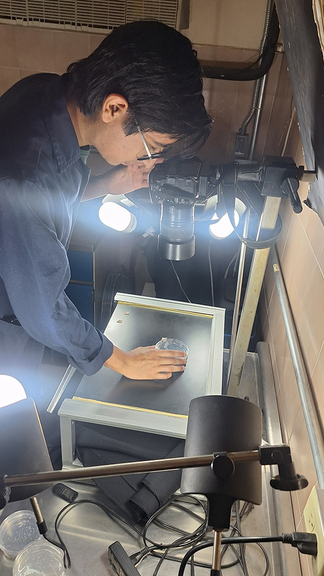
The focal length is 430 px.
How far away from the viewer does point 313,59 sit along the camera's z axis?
436 millimetres

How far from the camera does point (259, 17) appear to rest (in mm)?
1889

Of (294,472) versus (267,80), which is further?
(267,80)

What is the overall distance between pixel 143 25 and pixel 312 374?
851 millimetres

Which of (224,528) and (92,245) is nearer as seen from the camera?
(224,528)

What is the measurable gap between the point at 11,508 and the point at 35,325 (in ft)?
1.44

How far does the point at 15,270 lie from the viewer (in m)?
0.91

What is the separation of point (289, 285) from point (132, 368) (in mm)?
617

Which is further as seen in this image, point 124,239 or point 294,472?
point 124,239

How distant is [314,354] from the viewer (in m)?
1.04

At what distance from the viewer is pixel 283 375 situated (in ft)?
4.37

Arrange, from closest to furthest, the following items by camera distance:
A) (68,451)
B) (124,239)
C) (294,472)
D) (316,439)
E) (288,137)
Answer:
(294,472)
(316,439)
(68,451)
(288,137)
(124,239)

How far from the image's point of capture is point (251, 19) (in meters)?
1.90

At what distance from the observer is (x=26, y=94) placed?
98 cm

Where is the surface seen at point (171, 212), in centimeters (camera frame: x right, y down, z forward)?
(2, -17, 98)

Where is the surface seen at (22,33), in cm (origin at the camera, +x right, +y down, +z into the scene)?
(-66, -119, 204)

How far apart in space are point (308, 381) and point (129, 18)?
1757 mm

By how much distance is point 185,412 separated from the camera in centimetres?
101

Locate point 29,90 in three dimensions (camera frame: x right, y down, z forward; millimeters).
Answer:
(-301, -448, 990)

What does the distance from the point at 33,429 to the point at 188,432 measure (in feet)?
0.65

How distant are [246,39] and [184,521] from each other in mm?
1921

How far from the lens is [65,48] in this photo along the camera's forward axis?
2.07 m

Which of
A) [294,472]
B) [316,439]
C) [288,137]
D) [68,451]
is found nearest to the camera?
[294,472]
